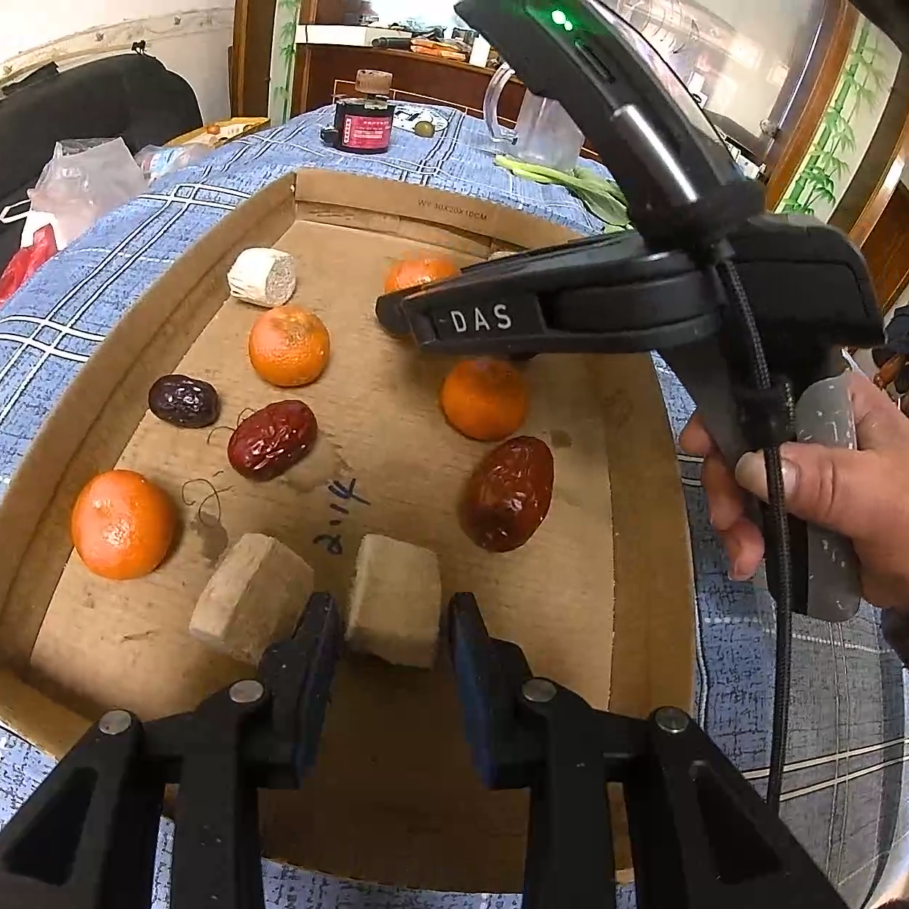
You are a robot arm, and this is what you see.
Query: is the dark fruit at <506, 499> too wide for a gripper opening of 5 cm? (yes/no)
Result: No
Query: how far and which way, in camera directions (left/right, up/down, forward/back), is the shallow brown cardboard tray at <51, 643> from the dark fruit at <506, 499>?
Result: 14.6 cm to the left; 4.7 cm down; 2.5 cm back
